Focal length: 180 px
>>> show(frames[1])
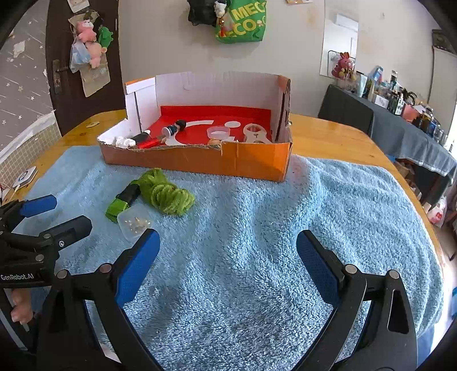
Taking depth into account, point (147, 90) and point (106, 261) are 33.7 cm apart.
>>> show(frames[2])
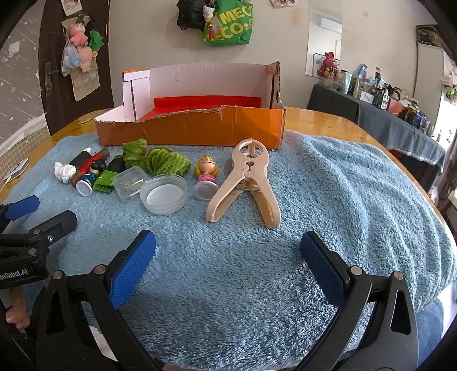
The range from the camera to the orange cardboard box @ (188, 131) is 19.6 cm.
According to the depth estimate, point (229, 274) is 9.4 cm from the camera.
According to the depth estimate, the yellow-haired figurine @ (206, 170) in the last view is 15.6 cm from the camera.
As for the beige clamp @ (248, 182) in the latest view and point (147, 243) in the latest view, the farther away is the beige clamp @ (248, 182) in the latest view.
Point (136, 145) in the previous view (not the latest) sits 24.4 cm from the camera.
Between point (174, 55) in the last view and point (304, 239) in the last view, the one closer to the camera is point (304, 239) in the last view.
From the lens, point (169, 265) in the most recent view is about 9.7 cm away.
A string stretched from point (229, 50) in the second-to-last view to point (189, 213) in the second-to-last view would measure 132.8 cm.
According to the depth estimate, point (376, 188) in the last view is 16.2 cm from the camera.
